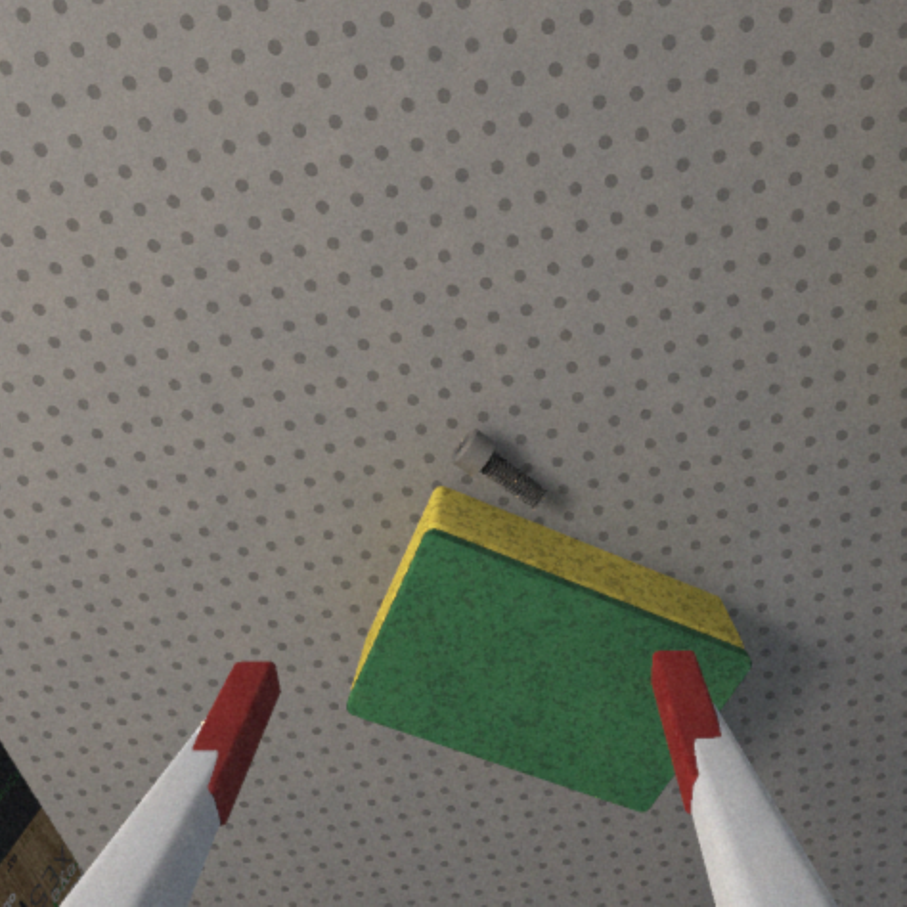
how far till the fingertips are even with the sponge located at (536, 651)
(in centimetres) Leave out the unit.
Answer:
6.7
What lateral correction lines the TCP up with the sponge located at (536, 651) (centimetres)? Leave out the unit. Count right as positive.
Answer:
1.5
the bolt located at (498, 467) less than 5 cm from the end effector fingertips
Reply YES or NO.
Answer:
NO
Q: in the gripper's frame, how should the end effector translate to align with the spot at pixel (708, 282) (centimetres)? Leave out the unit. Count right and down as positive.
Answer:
6.4, -4.7
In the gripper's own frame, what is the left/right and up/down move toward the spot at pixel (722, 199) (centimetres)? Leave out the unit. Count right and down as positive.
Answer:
6.5, -6.9
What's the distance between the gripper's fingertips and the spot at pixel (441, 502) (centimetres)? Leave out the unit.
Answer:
9.1
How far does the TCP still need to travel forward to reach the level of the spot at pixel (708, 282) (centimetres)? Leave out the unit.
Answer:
10.3
